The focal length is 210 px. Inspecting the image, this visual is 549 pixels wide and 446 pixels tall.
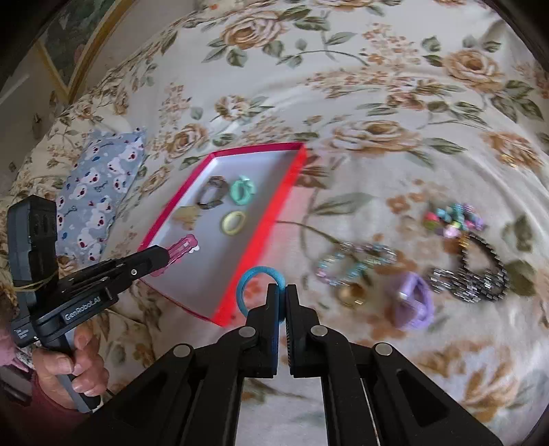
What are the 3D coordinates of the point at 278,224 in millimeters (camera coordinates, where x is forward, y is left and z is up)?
(262, 1, 13)

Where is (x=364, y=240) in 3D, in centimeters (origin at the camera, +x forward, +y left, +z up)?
(20.1, -8.7, -0.6)

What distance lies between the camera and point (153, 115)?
22.07 inches

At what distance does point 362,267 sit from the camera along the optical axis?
18.5 centimetres

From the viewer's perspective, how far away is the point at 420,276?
0.507ft

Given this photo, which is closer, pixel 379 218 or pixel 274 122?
pixel 379 218

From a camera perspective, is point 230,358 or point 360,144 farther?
point 360,144

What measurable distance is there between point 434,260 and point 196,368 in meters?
0.200

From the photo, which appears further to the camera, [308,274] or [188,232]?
[188,232]

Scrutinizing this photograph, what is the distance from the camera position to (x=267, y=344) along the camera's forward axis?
7.5 cm

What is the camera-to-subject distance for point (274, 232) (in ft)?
0.842

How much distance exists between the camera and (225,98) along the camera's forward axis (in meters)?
0.484

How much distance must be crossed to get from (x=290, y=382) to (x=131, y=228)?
21.09 inches

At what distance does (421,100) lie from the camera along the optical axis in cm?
29.2

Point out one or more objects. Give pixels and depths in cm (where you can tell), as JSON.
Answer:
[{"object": "rose-print bedspread", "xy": [377, 86], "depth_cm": 35.5}, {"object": "blue printed pillow", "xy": [99, 192], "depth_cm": 50.5}, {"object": "gold ring", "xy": [349, 295]}, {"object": "blue hair ring", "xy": [255, 285]}, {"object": "dark metallic chain bracelet", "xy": [477, 274]}, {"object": "pastel beaded bracelet", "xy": [353, 262]}]

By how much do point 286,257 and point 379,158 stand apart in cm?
18.5

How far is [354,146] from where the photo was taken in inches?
11.27

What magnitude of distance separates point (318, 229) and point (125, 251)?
1.514 ft
